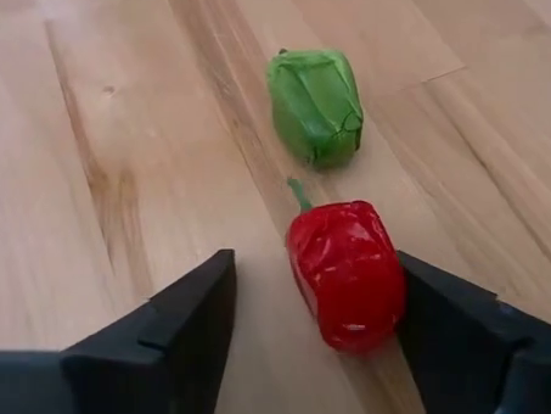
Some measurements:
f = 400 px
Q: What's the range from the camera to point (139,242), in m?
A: around 0.110 m
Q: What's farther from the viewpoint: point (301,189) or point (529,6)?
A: point (529,6)
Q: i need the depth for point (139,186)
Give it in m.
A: around 0.117 m
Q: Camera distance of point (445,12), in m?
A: around 0.160 m
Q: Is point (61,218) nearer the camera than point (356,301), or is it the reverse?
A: point (356,301)
